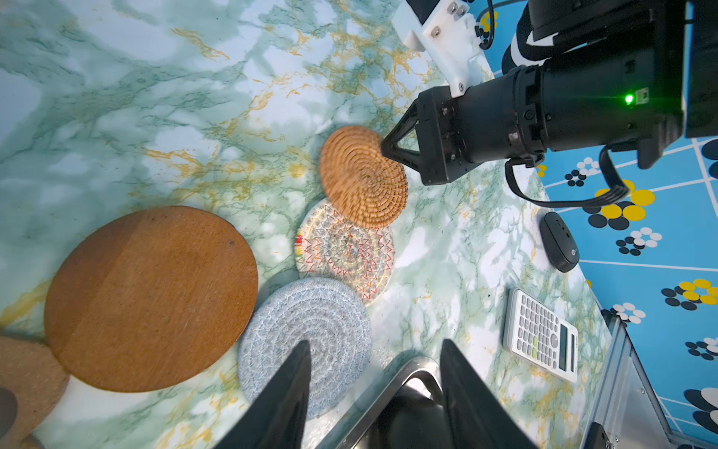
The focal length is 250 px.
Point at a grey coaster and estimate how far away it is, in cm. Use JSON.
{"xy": [315, 309], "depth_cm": 22.2}
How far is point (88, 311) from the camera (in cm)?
15.0
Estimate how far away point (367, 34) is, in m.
0.31
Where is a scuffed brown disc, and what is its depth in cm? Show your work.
Position in the image: (153, 292)
Edge pixels: (112, 221), (189, 377)
Apparent size = sqrt((189 - 112)^2 + (377 - 221)^2) = 174 px
True size: about 10.7 cm
Depth = focal length * true size / apparent size = 250 * 10.7 / 174 = 15.4 cm
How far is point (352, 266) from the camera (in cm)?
25.0
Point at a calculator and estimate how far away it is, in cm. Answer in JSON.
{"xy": [539, 335], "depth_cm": 35.8}
